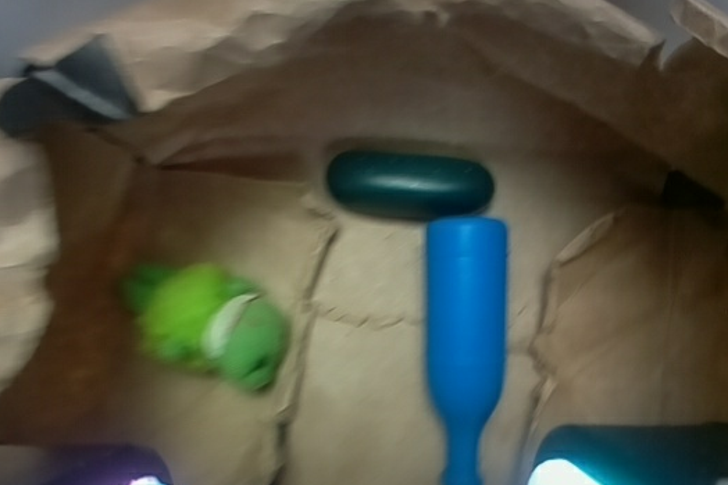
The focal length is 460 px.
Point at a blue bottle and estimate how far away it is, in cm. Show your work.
Location: (467, 249)
Endpoints: (427, 357), (505, 357)
Apparent size = 505 - 427 = 78 px
True size ~ 3.0 cm
Distance = focal length * true size / apparent size = 460 * 3.0 / 78 = 17.7 cm
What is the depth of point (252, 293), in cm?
19.4
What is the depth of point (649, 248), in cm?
18.3
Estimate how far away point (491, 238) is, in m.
0.171
